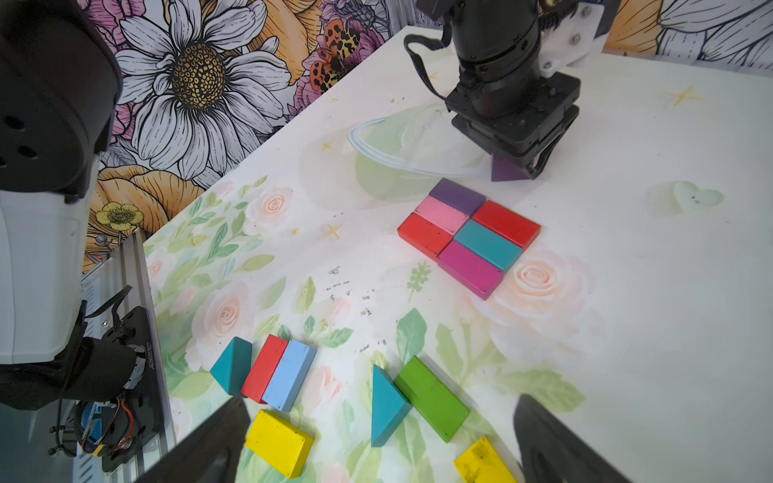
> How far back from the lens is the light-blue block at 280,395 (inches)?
10.4 in.
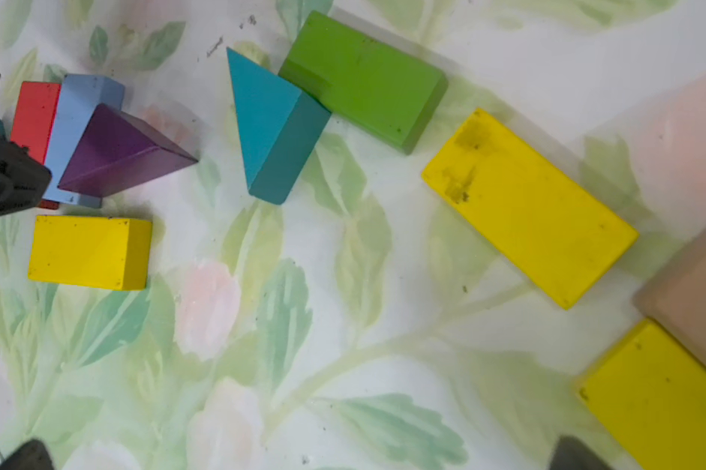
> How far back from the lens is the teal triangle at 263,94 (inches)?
7.3 in.
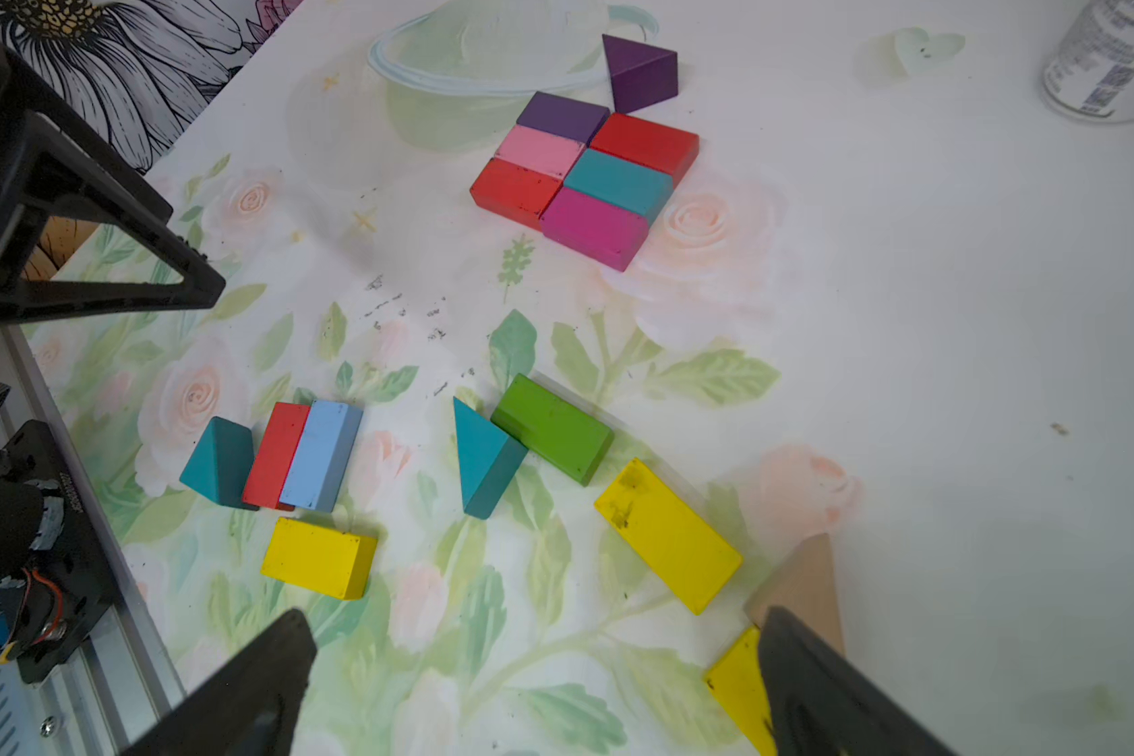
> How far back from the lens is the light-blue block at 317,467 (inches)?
10.4 in.
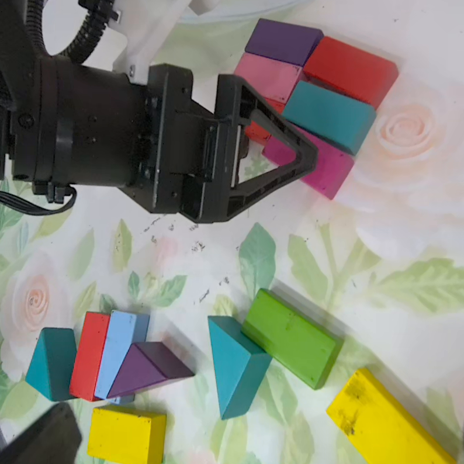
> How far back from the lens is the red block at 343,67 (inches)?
10.8 in.
